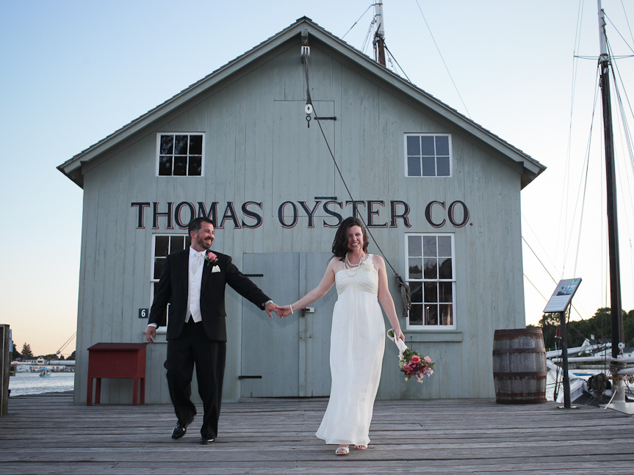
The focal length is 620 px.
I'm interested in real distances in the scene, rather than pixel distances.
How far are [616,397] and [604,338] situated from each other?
3673 millimetres

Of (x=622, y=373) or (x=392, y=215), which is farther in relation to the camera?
(x=622, y=373)

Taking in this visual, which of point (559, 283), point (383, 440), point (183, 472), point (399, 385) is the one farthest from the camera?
point (399, 385)

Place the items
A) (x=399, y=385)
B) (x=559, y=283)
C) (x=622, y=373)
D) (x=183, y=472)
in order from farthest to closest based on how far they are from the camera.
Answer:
1. (x=622, y=373)
2. (x=399, y=385)
3. (x=559, y=283)
4. (x=183, y=472)

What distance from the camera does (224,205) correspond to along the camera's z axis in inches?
409

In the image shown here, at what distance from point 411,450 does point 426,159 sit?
20.9 feet

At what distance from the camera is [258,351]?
10092mm

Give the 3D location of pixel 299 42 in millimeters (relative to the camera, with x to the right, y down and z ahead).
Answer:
(-313, -3448, 10958)

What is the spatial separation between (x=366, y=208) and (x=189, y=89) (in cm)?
358

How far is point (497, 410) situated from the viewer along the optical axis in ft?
26.6

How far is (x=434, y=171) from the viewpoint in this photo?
10.7m

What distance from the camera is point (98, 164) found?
10482 millimetres

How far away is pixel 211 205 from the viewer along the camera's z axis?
1039cm

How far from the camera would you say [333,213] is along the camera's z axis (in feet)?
34.2

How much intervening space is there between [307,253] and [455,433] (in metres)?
4.62

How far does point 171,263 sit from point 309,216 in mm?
4544

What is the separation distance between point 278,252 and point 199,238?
4.31 metres

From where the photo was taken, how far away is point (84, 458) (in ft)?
16.6

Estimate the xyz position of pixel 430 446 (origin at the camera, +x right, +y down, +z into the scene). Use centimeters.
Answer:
(102, 187, 555)

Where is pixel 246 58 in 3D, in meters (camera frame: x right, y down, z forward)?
(-1.20, -3.04, 10.47)

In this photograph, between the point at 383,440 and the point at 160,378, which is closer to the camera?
the point at 383,440

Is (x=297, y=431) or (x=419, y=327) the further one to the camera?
(x=419, y=327)

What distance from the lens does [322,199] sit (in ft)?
34.3
